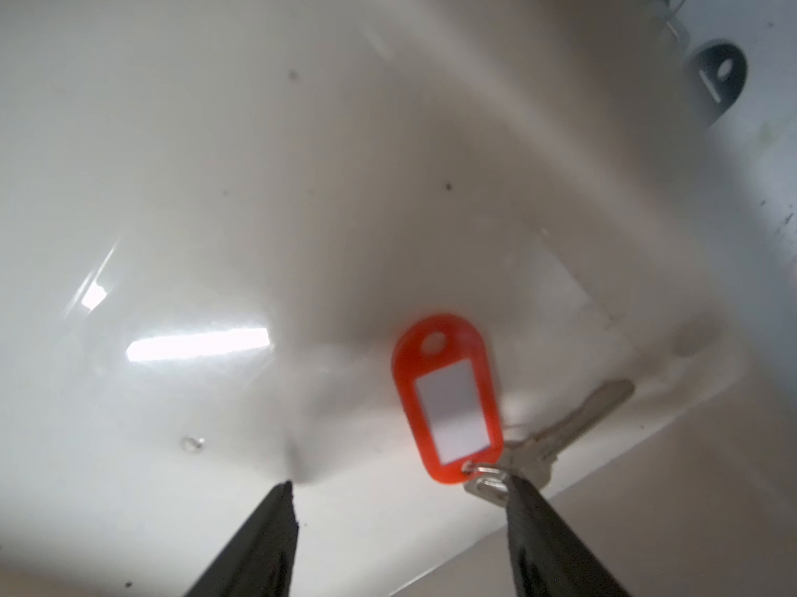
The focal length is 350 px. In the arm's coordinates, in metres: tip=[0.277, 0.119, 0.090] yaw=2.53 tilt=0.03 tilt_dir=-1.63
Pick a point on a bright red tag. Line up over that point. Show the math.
Bright red tag: at (441, 354)
Where the gripper would land: (394, 447)
Error right in the image ≈ 0.013 m
Error up in the image ≈ 0.030 m
Image right, in the arm's axes = (cos(yaw), sin(yaw)) = (cos(2.53), sin(2.53)) = (-0.819, 0.574)
Image up, in the arm's axes = (-sin(yaw), cos(yaw)) = (-0.574, -0.819)
Move = error right × image right + error up × image up = 0.013 × (-0.819, 0.574) + 0.030 × (-0.574, -0.819) = (-0.028, -0.017) m
Goal = tip + move = (0.277, 0.119) + (-0.028, -0.017) = (0.249, 0.102) m
Length of the move = √((-0.028)² + (-0.017)²) = 0.033 m
Already lined up (within 0.02 m)? 0.033 ≥ 0.02, so no
